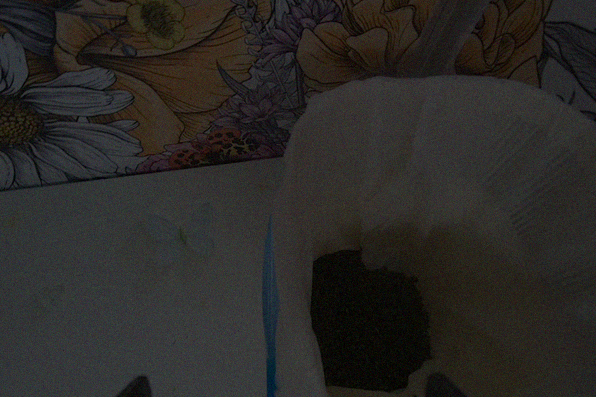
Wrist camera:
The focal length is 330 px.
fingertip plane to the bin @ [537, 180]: 0.222 m
